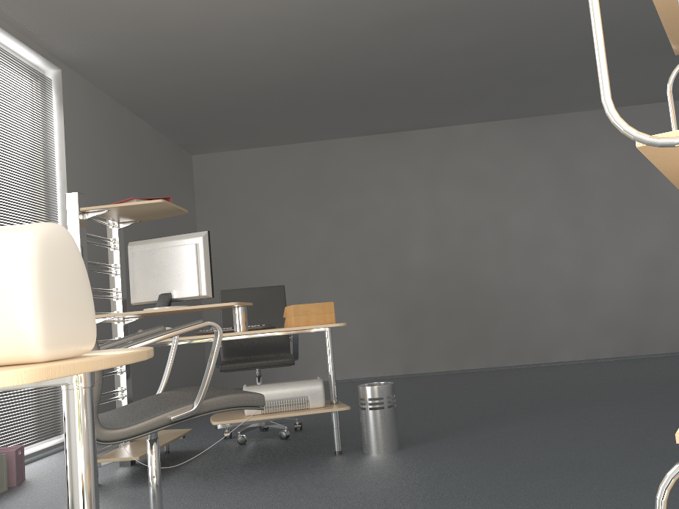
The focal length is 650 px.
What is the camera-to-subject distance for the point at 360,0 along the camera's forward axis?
4630 millimetres

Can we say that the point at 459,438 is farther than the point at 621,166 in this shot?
No

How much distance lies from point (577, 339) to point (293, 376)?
3.40 meters

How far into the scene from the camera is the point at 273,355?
474 cm

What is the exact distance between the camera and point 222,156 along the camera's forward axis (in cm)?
828

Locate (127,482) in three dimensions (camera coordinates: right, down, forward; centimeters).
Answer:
(-111, 120, 343)

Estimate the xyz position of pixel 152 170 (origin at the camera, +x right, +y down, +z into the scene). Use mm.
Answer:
(-1982, -890, 6945)

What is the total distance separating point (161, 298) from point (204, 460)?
1.00 meters

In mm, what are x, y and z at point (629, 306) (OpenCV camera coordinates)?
(3394, 606, 7547)

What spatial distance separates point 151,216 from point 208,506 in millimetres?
1793

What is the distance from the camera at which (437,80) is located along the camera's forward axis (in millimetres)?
6354

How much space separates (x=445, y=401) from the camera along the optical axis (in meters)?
5.37

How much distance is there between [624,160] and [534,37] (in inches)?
114

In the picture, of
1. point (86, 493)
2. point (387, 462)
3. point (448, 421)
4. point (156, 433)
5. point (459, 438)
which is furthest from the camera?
point (448, 421)

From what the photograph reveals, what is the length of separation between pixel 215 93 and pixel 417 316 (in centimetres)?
350

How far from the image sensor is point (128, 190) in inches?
247

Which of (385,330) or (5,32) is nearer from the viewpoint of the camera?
(5,32)

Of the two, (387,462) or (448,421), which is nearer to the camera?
(387,462)

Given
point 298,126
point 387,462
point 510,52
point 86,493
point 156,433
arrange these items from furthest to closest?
point 298,126 → point 510,52 → point 387,462 → point 156,433 → point 86,493

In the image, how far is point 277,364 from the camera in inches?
167

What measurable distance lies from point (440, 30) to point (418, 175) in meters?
2.87

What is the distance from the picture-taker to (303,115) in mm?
7100

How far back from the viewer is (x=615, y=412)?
13.6 feet
